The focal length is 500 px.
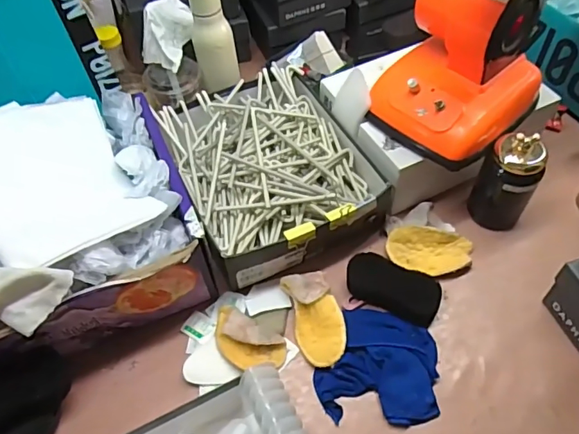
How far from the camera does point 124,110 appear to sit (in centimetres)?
72.9

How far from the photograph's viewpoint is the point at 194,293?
671 mm

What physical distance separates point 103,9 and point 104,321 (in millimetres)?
717

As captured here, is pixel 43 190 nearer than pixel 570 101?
Yes

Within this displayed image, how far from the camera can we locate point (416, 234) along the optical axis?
0.718 metres

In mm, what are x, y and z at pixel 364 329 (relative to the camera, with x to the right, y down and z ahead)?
(98, 145, 648)

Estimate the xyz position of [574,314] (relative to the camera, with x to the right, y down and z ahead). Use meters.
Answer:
(0.358, 0.122, 0.628)

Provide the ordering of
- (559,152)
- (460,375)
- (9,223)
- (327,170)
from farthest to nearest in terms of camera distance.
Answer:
1. (559,152)
2. (327,170)
3. (460,375)
4. (9,223)

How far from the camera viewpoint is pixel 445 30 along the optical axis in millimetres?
646

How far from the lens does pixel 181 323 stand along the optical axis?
0.687 metres

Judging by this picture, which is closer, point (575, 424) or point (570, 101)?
point (575, 424)

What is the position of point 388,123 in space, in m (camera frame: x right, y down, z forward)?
(0.140, -0.132, 0.707)

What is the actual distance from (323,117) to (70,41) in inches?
15.00

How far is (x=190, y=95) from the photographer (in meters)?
0.854

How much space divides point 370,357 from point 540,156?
13.48 inches

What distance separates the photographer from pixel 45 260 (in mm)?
554

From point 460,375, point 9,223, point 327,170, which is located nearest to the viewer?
point 9,223

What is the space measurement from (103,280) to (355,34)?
2.361 ft

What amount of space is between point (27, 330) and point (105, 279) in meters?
0.092

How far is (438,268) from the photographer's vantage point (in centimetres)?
70.4

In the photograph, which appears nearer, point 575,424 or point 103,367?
point 575,424

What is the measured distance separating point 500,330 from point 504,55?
1.182ft

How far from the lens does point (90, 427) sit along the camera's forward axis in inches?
24.35
